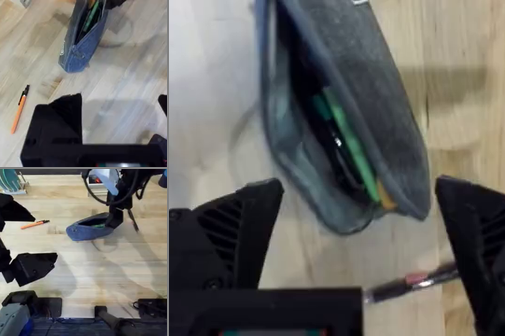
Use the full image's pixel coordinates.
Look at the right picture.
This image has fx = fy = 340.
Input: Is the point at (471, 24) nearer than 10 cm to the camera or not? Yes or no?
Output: no
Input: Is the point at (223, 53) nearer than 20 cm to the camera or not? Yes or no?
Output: no
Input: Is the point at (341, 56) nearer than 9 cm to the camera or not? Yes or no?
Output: no
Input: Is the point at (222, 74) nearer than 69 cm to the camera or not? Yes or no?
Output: yes
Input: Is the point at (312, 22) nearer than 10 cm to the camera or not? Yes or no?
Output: no
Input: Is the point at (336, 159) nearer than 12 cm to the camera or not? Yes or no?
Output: no
